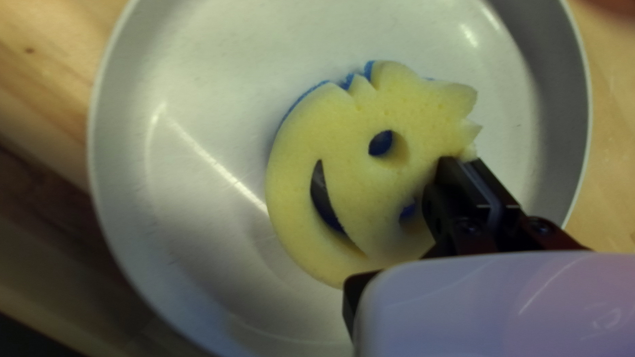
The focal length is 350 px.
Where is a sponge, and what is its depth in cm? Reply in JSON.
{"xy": [330, 125], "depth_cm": 15.2}
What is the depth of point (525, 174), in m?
0.218
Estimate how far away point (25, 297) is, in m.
0.192
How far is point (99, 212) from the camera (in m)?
0.159
